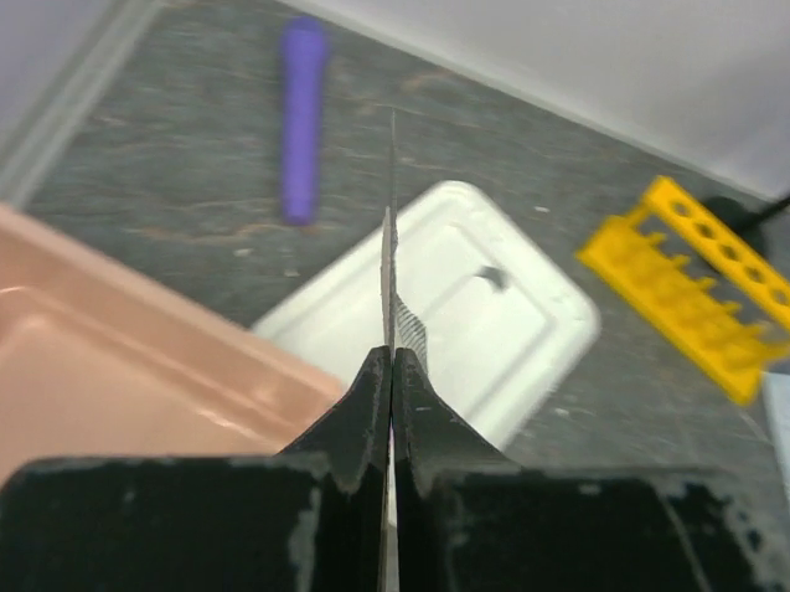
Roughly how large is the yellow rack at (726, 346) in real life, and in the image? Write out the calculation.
Physical size ≈ 22.0 cm
Edges: (621, 216), (780, 358)
Size in pixels = √((780 − 621)² + (358 − 216)²) = 213 px
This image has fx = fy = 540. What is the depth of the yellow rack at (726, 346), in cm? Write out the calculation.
Distance = focal length × physical size ÷ size in pixels = 540 × 22.0 ÷ 213 = 55.8 cm
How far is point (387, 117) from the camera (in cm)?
59.3
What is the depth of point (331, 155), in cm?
55.3
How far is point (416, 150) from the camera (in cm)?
58.6
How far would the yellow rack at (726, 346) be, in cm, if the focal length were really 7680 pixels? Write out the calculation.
Distance = focal length × physical size ÷ size in pixels = 7680 × 22.0 ÷ 213 = 793.2 cm
